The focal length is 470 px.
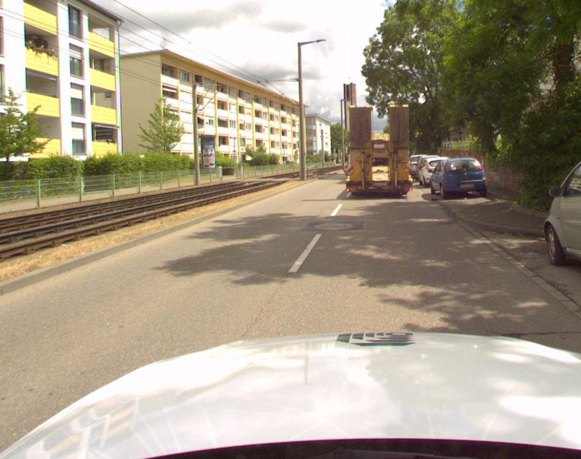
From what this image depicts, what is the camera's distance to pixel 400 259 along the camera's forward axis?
22.8 feet

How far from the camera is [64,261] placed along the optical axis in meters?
7.43

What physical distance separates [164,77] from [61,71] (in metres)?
24.3

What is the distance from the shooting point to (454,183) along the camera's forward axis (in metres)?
15.6

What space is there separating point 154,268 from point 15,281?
1576mm

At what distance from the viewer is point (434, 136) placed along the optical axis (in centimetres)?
3903

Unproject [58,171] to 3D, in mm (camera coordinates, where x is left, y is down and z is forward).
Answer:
(12706, -3390, 28666)

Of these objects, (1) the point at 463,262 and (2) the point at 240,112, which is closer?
(1) the point at 463,262

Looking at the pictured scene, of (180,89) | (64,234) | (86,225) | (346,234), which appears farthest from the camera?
(180,89)

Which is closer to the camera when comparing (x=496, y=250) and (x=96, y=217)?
(x=496, y=250)

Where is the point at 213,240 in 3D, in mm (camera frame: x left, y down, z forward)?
(1381, 164, 9394)

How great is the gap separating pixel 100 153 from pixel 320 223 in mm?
31414

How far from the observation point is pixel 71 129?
3490 centimetres

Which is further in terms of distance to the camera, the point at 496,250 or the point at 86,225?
the point at 86,225

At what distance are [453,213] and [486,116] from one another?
3720mm

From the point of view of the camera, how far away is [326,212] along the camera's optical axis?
13.3 metres

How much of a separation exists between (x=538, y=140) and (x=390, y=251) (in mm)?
3836

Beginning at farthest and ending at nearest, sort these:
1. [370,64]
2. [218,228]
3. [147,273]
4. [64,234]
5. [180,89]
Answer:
[180,89]
[370,64]
[64,234]
[218,228]
[147,273]

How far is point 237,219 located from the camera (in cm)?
1246

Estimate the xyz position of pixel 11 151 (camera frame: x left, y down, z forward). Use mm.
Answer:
(13120, -3882, 24762)

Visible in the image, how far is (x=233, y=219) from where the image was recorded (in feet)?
41.3

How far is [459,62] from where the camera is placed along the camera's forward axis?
9.70 meters

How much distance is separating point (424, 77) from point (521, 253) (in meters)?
33.1
